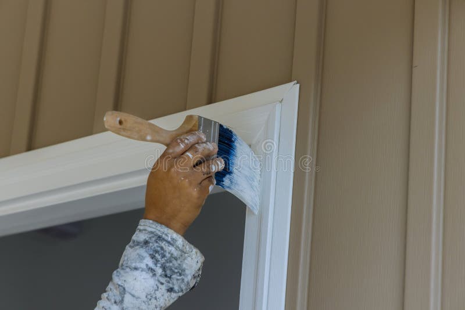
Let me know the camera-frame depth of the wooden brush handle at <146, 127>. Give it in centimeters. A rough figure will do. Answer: 129
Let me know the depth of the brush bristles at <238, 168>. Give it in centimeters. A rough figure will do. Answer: 141
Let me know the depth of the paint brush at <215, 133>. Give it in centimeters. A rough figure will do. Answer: 137
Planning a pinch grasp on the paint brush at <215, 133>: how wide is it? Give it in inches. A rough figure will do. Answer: 3
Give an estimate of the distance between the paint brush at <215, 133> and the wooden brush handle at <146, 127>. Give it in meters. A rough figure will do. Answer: 0.12
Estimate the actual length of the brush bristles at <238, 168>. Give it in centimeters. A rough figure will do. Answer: 13
